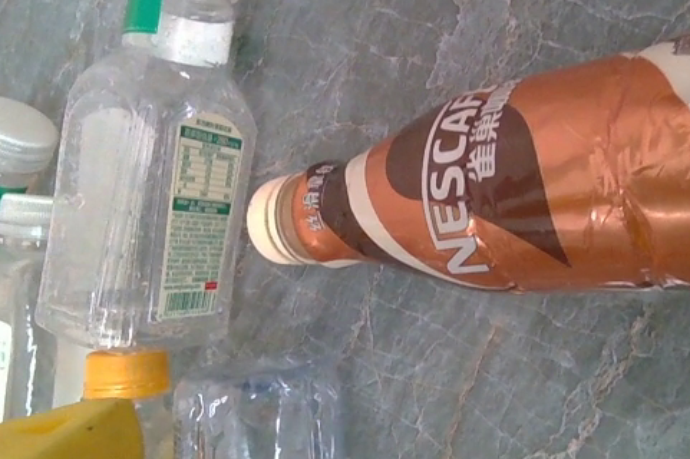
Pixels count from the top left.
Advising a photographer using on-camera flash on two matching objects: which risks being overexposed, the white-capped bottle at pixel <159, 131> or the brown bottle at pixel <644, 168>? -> the brown bottle
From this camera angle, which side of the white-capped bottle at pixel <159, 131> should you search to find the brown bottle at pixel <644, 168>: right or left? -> right
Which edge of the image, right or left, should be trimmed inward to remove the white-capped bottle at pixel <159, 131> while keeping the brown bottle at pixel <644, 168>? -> left
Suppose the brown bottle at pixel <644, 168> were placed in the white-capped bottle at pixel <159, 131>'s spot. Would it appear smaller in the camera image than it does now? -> yes
